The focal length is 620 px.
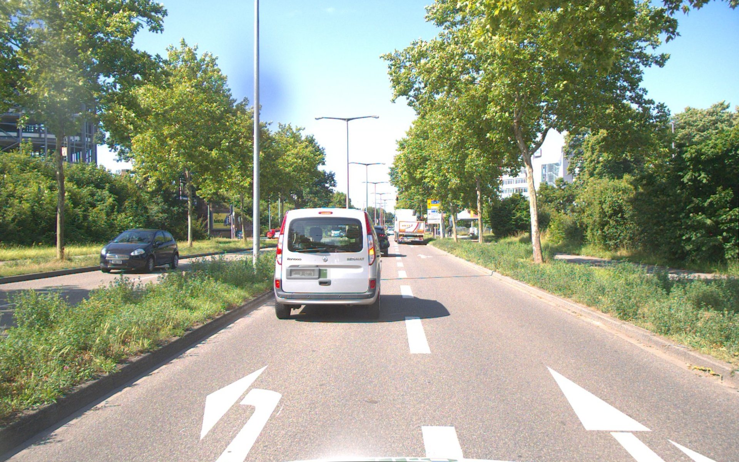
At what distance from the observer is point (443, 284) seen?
666 inches

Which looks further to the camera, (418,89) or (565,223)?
(565,223)

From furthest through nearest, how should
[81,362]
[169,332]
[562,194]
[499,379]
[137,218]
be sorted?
[562,194]
[137,218]
[169,332]
[499,379]
[81,362]

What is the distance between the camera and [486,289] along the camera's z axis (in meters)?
15.5

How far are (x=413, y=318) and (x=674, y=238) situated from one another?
1769 cm

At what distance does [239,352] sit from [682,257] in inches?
879

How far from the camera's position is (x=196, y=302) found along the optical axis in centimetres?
1014

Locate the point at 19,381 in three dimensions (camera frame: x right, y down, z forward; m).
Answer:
(-2.93, 1.21, 5.11)

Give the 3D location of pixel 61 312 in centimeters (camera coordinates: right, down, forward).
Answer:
(-392, 101, 776)

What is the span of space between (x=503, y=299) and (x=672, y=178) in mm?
15131

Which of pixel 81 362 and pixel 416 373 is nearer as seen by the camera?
pixel 81 362

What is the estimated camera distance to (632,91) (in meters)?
23.3

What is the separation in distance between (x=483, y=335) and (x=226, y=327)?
3.83 meters

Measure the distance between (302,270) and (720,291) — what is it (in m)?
7.36

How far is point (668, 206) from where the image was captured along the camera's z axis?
24215mm

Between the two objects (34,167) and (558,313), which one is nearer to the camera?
(558,313)

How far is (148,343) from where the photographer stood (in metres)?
6.98

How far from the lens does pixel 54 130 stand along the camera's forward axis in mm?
23385

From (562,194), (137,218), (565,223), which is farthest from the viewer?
(562,194)

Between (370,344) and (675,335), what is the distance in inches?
154

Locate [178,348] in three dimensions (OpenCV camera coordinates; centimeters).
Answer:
(-242, 142, 763)

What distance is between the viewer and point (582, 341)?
27.4 ft

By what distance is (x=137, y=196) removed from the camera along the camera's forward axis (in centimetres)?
6682
